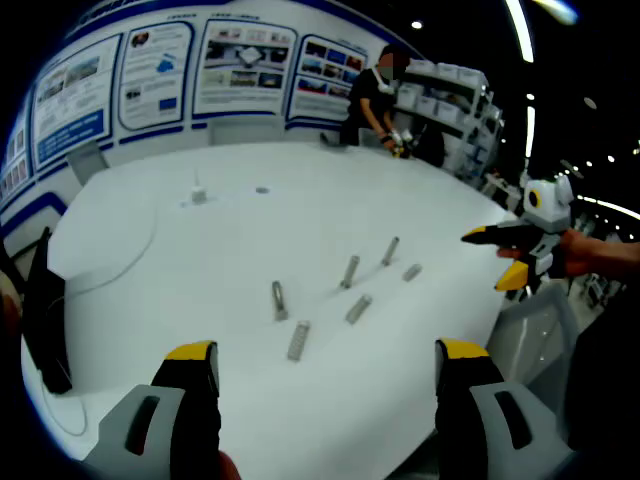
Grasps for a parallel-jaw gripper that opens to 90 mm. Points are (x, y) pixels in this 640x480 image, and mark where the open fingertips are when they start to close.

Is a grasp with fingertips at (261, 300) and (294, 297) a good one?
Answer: Yes

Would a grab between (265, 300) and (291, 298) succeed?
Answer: Yes

